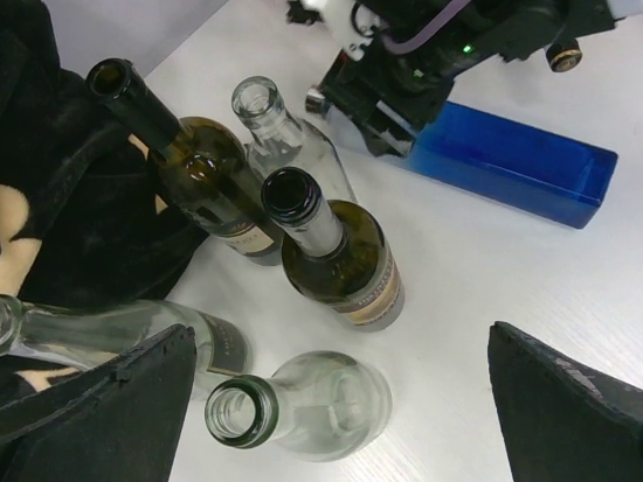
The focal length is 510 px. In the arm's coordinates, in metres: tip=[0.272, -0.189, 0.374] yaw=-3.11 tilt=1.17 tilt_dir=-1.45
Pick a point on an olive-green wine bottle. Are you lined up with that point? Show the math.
Olive-green wine bottle: pixel (339, 264)
Spot straight below the gripper: (419, 386)
Error right in the picture: about -0.036 m
Error up in the picture: about 0.068 m
Picture right, in the arm's axes = (cos(yaw), sin(yaw)) = (cos(-3.11), sin(-3.11)) = (-1.000, -0.032)
Picture up, in the arm's axes = (-sin(yaw), cos(yaw)) = (0.032, -1.000)
Move = error right * picture right + error up * picture up = -0.036 * (-1.000, -0.032) + 0.068 * (0.032, -1.000) = (0.038, -0.067) m
Goal = tip + move = (0.272, -0.189) + (0.038, -0.067) = (0.310, -0.256) m
Length of the move = sqrt(0.038^2 + (-0.067)^2) = 0.077 m
Lined up (within 0.02 m)? 0.077 >= 0.02, so no
